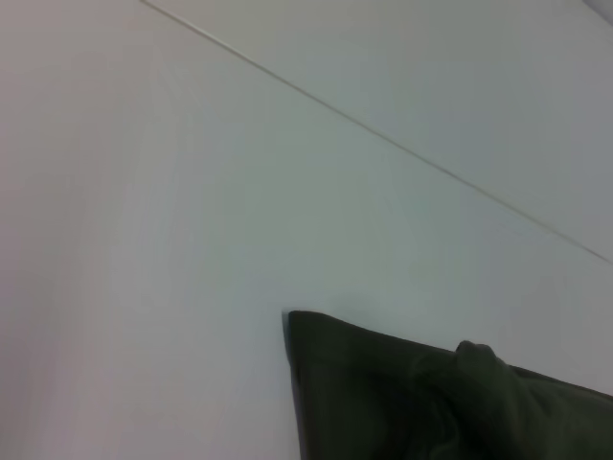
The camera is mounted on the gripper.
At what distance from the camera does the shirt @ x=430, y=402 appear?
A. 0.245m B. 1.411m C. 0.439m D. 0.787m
A.
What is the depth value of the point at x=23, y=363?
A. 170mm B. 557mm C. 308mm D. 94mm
A.
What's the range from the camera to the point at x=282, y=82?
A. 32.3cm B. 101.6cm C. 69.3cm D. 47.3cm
A.
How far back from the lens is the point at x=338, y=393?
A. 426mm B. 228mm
B.
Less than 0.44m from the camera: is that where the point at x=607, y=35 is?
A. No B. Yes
A.
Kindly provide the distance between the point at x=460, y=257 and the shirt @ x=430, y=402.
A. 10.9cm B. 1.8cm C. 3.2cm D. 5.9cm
A.
